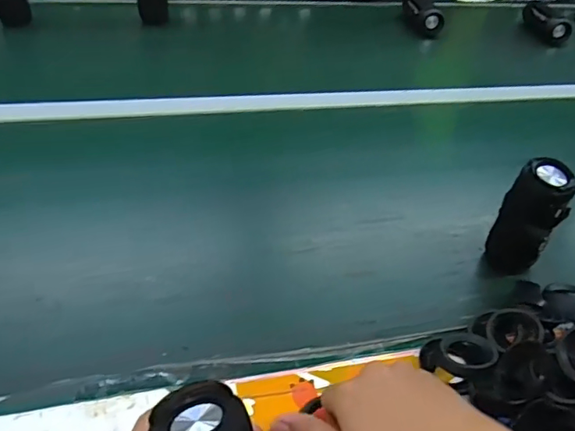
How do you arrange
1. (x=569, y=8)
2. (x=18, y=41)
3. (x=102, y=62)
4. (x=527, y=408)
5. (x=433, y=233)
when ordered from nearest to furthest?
1. (x=527, y=408)
2. (x=433, y=233)
3. (x=18, y=41)
4. (x=102, y=62)
5. (x=569, y=8)

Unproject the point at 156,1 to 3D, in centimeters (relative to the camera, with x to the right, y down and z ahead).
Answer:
(-30.4, -50.1, 120.7)

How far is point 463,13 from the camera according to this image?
1.506m

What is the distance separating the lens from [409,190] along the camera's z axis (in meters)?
0.937

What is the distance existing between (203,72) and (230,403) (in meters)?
1.246

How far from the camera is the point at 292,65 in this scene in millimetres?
1544

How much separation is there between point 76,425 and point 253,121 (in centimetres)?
71.2

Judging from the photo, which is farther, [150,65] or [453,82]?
[453,82]

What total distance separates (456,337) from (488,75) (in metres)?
1.217

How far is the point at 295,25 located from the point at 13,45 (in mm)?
709

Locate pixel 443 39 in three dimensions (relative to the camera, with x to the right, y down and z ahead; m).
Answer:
(0.493, -0.557, 1.568)

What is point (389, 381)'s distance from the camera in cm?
37.5

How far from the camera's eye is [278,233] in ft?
3.359

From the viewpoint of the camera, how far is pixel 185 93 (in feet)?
4.803

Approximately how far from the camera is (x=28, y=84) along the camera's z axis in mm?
1240

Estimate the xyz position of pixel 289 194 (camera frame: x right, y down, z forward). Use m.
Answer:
(0.005, -0.044, 1.059)

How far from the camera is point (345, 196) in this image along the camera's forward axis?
0.987 meters

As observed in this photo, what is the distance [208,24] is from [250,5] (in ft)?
0.405

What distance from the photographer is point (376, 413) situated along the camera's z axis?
1.206 ft

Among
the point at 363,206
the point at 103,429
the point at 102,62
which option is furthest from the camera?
the point at 102,62

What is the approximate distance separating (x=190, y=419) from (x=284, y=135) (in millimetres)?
780

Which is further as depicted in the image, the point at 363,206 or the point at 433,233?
the point at 363,206

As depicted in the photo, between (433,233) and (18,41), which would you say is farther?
(18,41)
